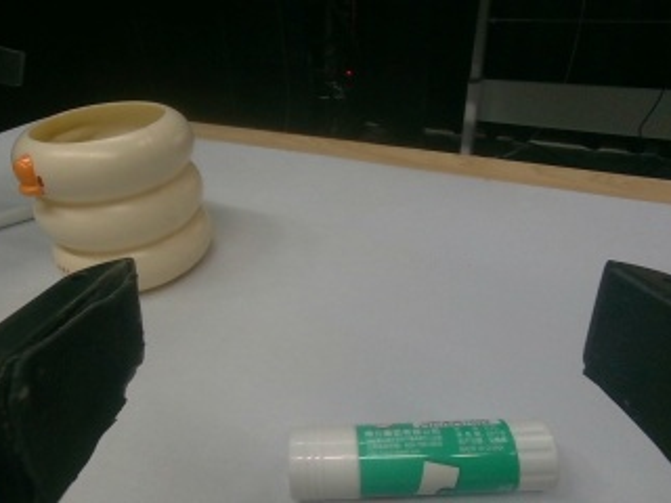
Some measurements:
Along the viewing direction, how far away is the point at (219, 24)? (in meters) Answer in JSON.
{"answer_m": 1.55}

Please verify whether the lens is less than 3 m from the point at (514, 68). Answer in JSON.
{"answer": true}

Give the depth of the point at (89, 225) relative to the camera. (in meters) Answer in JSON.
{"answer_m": 0.25}

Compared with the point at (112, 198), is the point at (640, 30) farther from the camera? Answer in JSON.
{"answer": true}

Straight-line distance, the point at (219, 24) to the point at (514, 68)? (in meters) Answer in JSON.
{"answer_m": 1.04}

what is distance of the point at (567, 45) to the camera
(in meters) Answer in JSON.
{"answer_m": 1.52}

